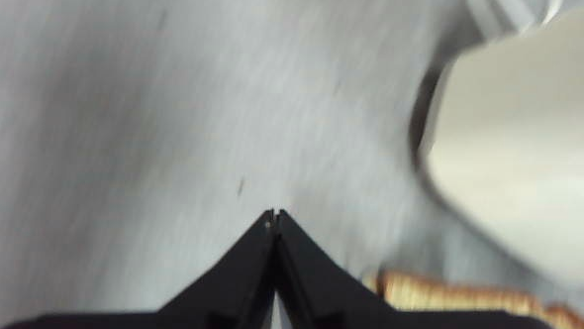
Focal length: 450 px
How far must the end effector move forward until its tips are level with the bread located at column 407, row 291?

5.8 in.

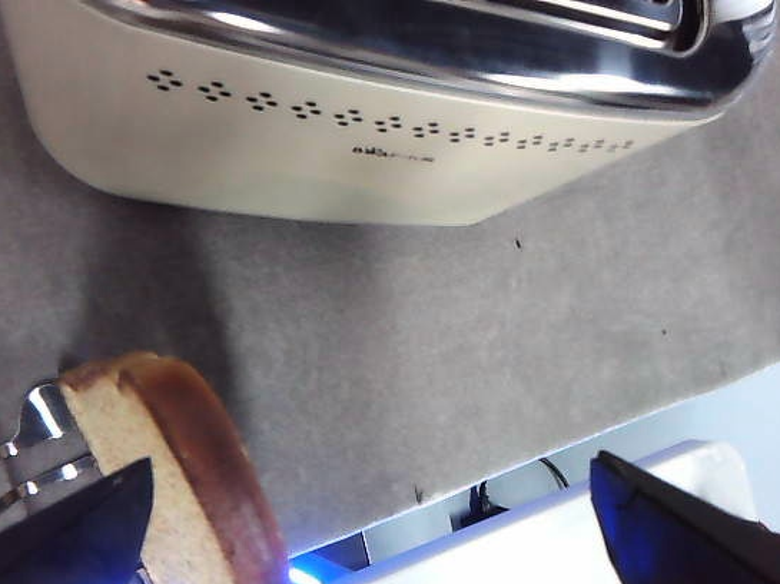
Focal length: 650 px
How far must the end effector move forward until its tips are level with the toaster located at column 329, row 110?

3.7 in.

